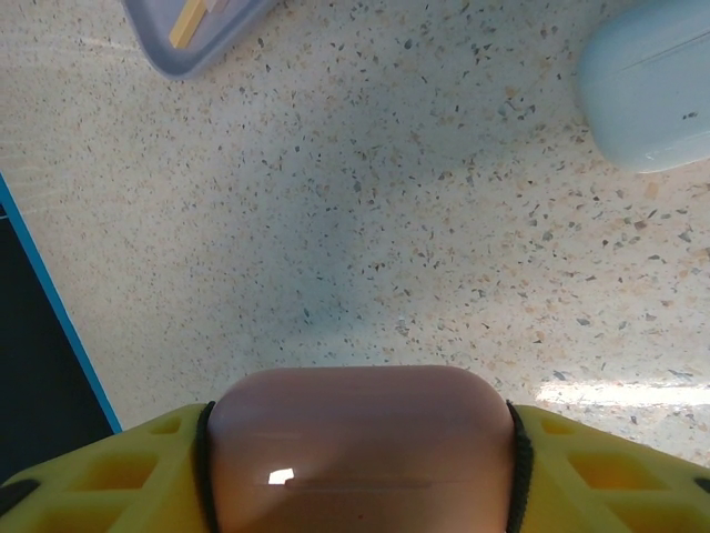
If this photo were cropped to just its left half, would most of the white charging case at pixel (653, 94) survive the crop?
[A] no
[B] yes
A

Is it true that the part of the white charging case at pixel (653, 94) is anywhere but the right half of the image?
[A] no
[B] yes
A

